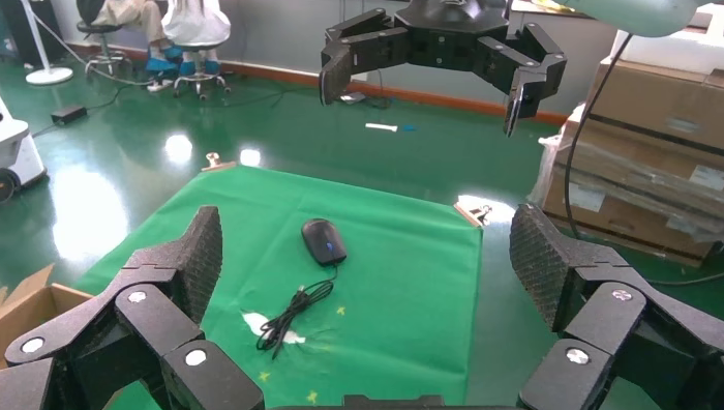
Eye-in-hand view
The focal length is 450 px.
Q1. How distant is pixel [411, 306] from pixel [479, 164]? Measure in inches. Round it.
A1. 85 inches.

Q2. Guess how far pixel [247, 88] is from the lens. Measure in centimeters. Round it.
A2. 348 centimeters.

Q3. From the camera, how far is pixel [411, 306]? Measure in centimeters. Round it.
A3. 68 centimeters.

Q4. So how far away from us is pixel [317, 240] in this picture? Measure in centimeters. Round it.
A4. 75 centimeters.

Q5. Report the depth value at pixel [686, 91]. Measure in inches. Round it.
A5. 62 inches.

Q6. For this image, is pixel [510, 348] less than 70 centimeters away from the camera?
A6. No.

